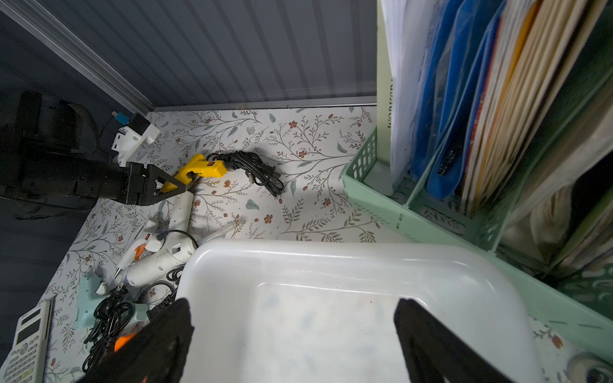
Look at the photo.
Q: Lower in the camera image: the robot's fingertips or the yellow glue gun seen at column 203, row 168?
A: the robot's fingertips
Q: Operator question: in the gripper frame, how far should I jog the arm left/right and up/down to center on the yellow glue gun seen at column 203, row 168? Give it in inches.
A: 7.8 inches to the left and 3.1 inches down
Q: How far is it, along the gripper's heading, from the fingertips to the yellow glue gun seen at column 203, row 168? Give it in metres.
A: 0.352 metres
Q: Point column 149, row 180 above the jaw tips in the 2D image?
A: yes
